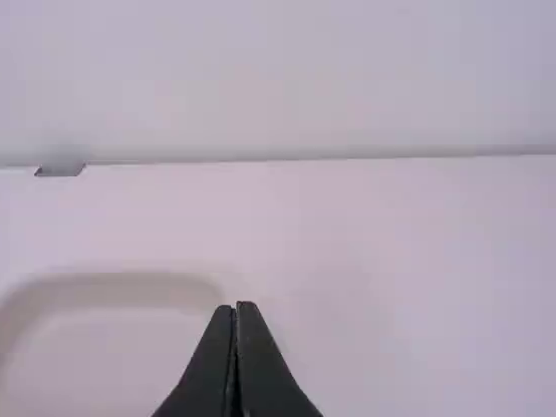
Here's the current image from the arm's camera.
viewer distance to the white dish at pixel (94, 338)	31 cm
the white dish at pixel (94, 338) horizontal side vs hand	left
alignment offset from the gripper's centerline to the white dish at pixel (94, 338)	11 cm to the left, then 18 cm down
